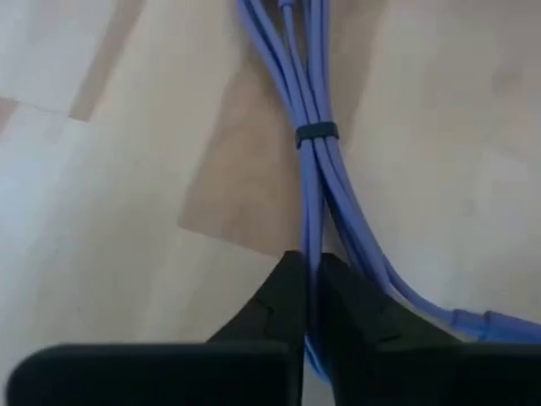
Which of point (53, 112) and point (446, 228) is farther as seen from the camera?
point (53, 112)

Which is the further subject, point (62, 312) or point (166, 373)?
point (62, 312)

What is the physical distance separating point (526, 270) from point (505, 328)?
2.0 cm

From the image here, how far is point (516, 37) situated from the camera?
0.434 feet

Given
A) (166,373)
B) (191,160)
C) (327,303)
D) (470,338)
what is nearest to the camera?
(166,373)

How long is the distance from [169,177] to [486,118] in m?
0.11

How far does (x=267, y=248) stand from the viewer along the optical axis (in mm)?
119

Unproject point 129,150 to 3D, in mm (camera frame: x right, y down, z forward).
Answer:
(-50, -19, 131)

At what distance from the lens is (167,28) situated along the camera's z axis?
14.4 cm

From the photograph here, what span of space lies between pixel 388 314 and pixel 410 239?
0.176ft

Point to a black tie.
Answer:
[316,133]

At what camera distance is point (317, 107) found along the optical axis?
4.72 inches

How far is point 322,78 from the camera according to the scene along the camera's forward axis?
12.3 cm

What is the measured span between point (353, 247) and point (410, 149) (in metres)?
0.04

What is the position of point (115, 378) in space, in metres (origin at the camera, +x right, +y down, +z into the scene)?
(-0.015, 0.018, 0.037)

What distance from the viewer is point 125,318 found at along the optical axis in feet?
0.38

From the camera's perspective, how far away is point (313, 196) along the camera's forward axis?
0.363ft

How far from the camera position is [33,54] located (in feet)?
0.48
